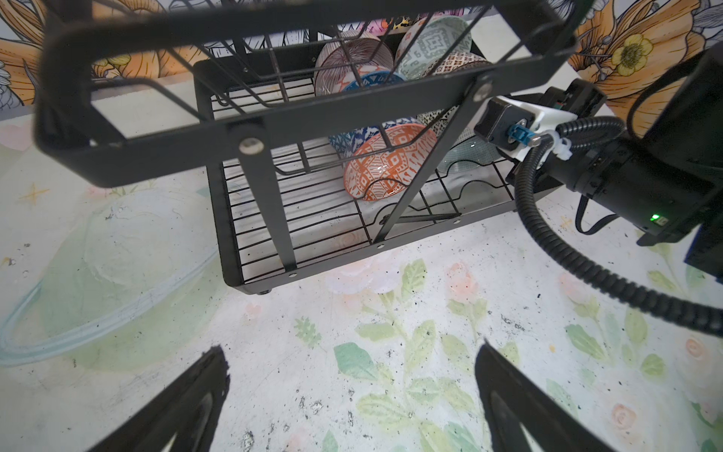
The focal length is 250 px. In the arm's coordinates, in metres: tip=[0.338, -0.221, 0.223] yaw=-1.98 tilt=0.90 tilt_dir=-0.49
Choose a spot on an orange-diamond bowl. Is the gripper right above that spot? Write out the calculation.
Orange-diamond bowl: pixel (387, 164)
Spot straight below the gripper: (332, 350)
Error right in the image ≈ 0.069 m
Error up in the image ≈ 0.214 m
Image right, in the arm's axes = (cos(yaw), sin(yaw)) = (cos(-1.98), sin(-1.98)) = (-0.398, -0.917)
Image up, in the arm's axes = (-sin(yaw), cos(yaw)) = (0.917, -0.398)
Move = error right × image right + error up × image up = 0.069 × (-0.398, -0.917) + 0.214 × (0.917, -0.398) = (0.169, -0.148) m
Target = tip + move = (0.338, -0.221) + (0.169, -0.148) = (0.507, -0.369) m
Distance to move = √(0.169² + (-0.148)²) = 0.225 m
Lined up (within 0.02 m)? 0.225 ≥ 0.02, so no
